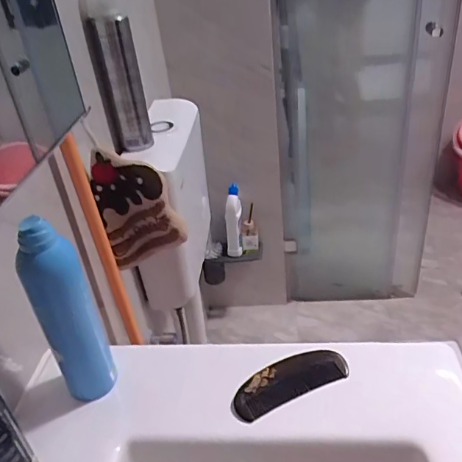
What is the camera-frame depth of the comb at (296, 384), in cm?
55.8
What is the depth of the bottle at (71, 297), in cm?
50.5
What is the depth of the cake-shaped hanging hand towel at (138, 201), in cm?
82.1
